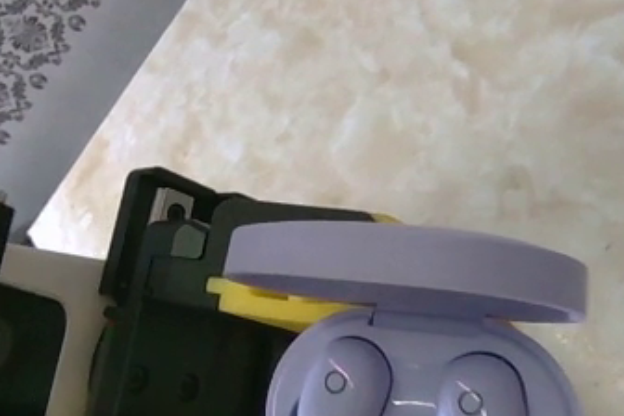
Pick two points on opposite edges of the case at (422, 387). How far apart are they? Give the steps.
Actual span ≈ 5.5 cm
Endpoints: (272, 384), (573, 391)
Span in the image = sqrt((573 - 272)^2 + (391 - 384)^2) = 301 px
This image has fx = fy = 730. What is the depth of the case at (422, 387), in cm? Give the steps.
Distance from the camera = focal length * actual span / span in the image = 730 * 5.5 / 301 = 13.3 cm
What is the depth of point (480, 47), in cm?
41.0
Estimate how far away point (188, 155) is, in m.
0.536
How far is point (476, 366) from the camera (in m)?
0.124
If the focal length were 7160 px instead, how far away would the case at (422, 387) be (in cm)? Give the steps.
Distance from the camera = focal length * actual span / span in the image = 7160 * 5.5 / 301 = 130.8 cm
